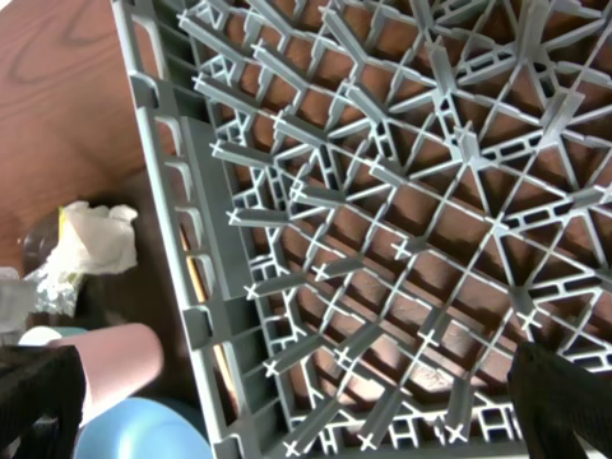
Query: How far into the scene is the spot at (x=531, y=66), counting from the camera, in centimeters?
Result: Roughly 28.2 centimeters.
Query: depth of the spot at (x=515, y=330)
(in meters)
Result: 0.289 meters, roughly.
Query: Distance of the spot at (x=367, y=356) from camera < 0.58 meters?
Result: yes
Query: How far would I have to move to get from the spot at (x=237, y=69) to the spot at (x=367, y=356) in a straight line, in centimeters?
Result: Close to 27.9 centimeters.
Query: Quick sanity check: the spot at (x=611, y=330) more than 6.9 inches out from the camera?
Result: yes
